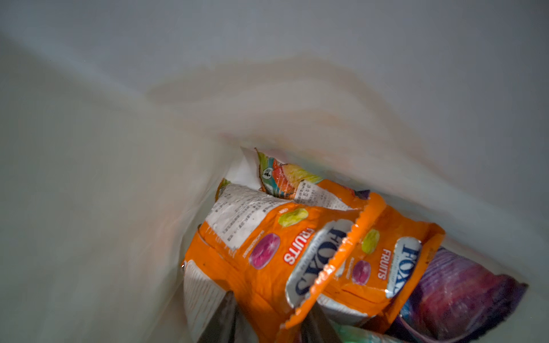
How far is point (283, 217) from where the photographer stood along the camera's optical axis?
0.106 meters

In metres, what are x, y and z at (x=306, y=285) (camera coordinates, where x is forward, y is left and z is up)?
(0.086, -0.017, -0.043)

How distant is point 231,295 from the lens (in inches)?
3.46

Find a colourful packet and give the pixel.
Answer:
(285, 175)

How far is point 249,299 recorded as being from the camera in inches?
3.69

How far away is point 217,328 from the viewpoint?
0.225ft

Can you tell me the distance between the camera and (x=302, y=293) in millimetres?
85

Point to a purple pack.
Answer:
(463, 291)

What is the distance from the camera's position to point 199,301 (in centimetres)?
10.2

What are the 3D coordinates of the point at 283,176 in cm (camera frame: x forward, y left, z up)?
(15.5, -1.2, 0.5)

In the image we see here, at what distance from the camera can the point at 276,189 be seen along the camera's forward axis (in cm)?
15.7

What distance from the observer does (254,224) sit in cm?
11.0
